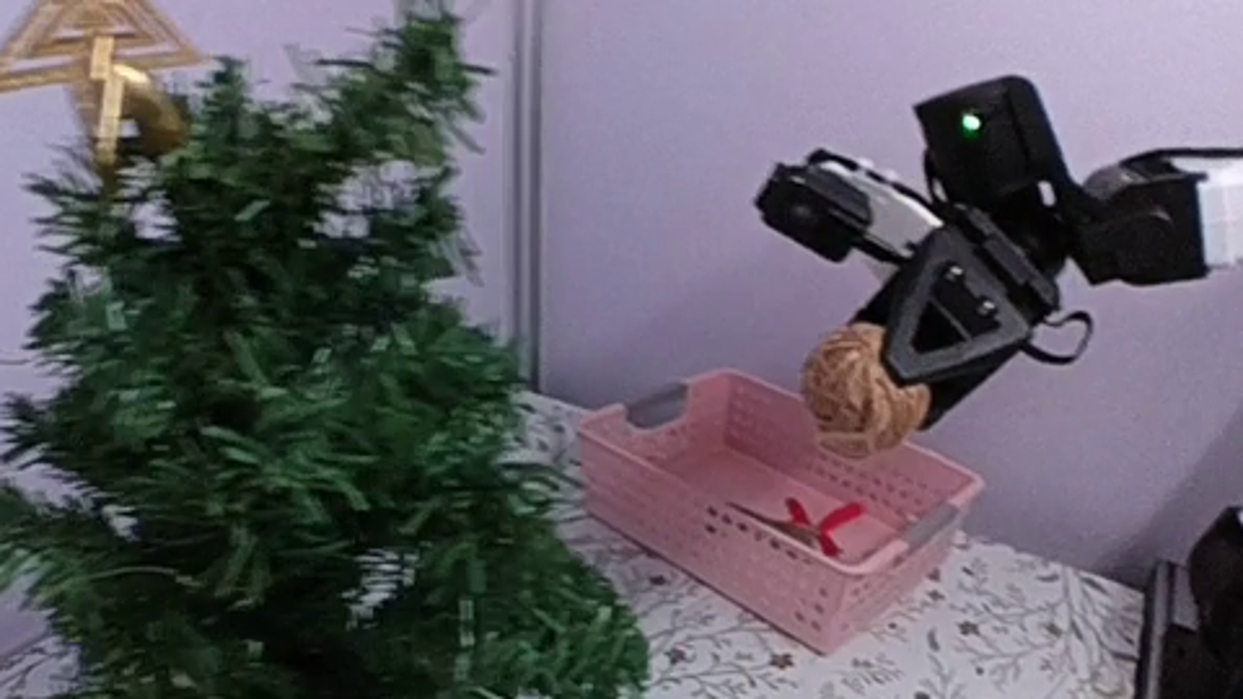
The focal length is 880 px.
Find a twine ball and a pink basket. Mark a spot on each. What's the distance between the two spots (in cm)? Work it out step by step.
Twine ball: pixel (866, 412), depth ~ 35.1 cm
Pink basket: pixel (731, 443), depth ~ 87.6 cm
Difference across the image ~ 3.8 cm
Depth difference = 87.6 - 35.1 = 52.5 cm
Straight-line distance = sqrt(difference across the image**2 + depth difference**2) = sqrt(3.8**2 + 52.5**2) = 52.6 cm
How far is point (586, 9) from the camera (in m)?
0.833
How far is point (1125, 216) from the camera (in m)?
0.388
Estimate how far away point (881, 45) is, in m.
0.682
